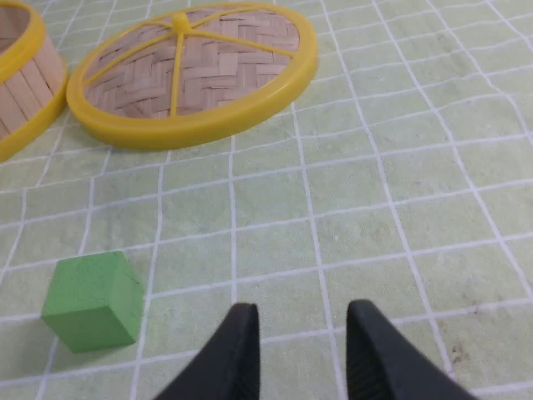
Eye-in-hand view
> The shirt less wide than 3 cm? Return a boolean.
Can't see any shirt.
